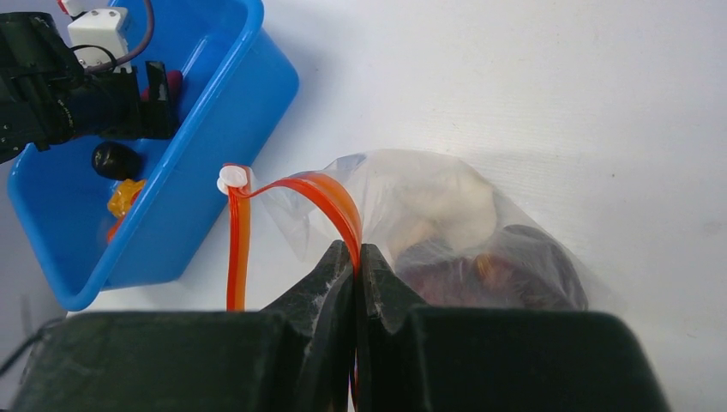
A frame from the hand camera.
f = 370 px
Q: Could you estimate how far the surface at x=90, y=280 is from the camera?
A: 38.1 cm
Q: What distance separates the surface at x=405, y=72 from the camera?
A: 41.6 cm
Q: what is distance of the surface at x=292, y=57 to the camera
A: 50.2 cm
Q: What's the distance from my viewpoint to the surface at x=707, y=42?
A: 29.5 cm
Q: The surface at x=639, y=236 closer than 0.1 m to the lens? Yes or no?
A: No
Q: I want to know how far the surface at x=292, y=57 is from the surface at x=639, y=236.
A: 44.0 cm
